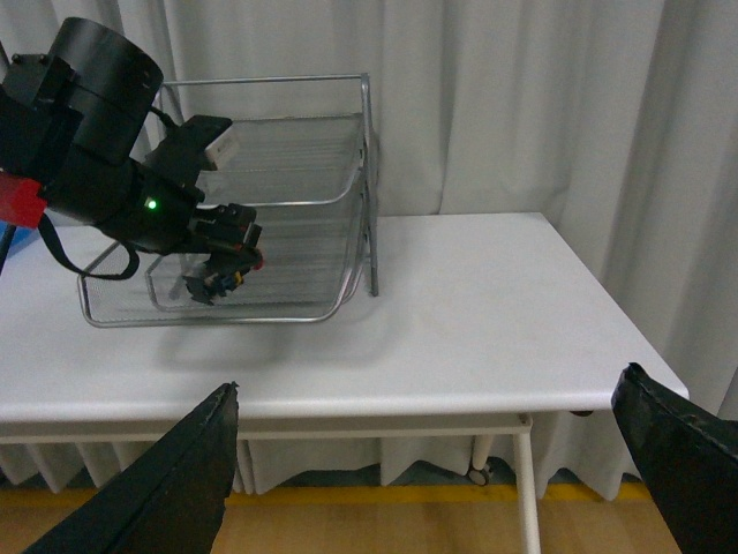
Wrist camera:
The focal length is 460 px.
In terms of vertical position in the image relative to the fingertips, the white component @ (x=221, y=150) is further up.
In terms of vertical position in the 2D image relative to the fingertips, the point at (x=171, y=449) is further down.
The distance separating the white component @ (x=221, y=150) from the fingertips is 31 cm.
